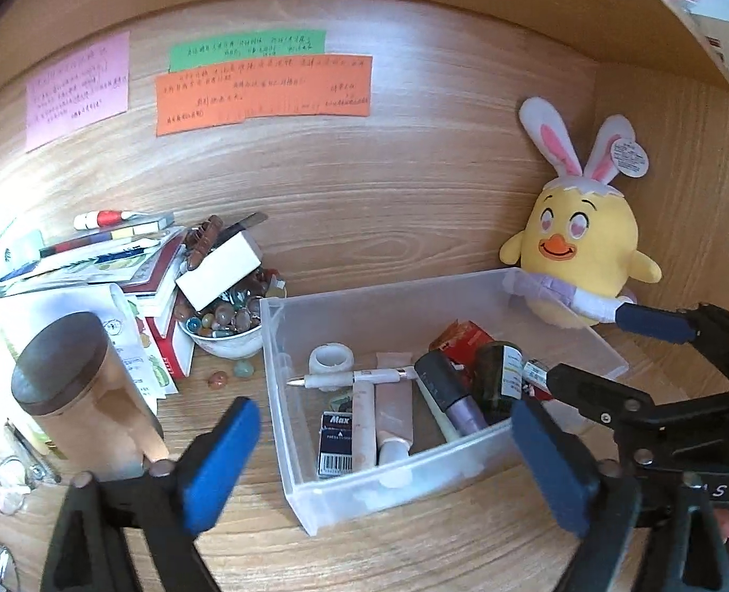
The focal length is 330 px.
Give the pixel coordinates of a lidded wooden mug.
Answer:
(74,381)

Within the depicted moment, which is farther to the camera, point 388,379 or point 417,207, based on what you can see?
point 417,207

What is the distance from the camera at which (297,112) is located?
0.27 metres

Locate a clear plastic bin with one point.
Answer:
(387,490)

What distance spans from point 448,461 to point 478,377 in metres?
0.09

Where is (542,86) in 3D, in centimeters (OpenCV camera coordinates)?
(21.2, -26.2, 29.6)

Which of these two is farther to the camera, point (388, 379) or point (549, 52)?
point (549, 52)

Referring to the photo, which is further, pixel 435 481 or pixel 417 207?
pixel 417 207

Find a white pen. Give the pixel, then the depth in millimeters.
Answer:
(361, 377), 246 millimeters

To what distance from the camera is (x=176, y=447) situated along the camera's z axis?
211 mm

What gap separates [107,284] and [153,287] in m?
0.04

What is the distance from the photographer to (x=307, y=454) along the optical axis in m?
0.21

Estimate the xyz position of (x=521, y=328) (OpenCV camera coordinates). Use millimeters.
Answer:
(166, 34, 317)

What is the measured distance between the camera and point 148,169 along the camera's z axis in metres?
0.25

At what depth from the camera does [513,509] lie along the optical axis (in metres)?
0.17

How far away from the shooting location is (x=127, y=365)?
212 mm

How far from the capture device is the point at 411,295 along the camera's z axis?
284mm

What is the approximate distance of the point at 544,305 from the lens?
279mm

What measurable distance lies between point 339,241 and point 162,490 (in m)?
0.31

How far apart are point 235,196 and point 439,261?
0.25m

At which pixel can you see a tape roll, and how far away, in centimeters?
(331, 357), 27.1 centimeters
